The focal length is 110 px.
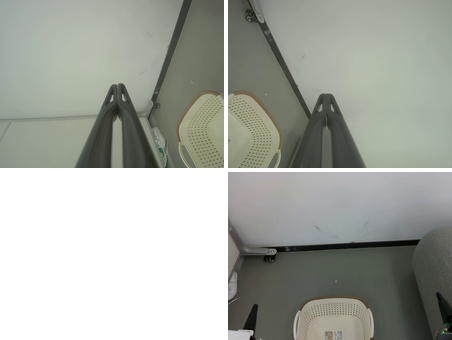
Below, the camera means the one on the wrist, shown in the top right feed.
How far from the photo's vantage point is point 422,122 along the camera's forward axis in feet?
2.954

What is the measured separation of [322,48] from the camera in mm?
656

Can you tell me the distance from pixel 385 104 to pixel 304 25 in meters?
0.736

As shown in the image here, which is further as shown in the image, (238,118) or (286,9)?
(286,9)

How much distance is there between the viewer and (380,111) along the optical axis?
0.881 m

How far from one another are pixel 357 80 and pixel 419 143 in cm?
83.5

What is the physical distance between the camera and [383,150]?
1.151 m

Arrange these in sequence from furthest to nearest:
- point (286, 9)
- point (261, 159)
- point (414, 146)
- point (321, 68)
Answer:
1. point (414, 146)
2. point (321, 68)
3. point (286, 9)
4. point (261, 159)

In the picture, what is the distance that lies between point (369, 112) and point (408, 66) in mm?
412

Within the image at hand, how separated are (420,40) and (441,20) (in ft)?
0.385

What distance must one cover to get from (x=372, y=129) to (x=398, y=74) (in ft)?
1.741

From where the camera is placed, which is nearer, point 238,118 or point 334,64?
point 238,118

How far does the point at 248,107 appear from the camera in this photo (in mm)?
378

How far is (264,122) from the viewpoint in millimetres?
417

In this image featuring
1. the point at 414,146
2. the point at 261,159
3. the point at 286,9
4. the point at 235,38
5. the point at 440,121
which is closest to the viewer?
the point at 261,159

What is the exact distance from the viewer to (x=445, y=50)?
0.613m

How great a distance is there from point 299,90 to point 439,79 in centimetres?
89.8

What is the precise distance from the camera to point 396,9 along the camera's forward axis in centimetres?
53.6

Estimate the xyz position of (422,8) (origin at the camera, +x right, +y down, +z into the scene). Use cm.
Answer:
(37.8, -34.2, 52.6)

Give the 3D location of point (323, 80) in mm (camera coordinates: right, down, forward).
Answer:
(-109, -19, 776)

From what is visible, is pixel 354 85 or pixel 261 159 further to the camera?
pixel 354 85

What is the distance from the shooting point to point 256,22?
54.8 centimetres

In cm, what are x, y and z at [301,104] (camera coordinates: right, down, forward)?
(-31.3, 17.0, 90.1)
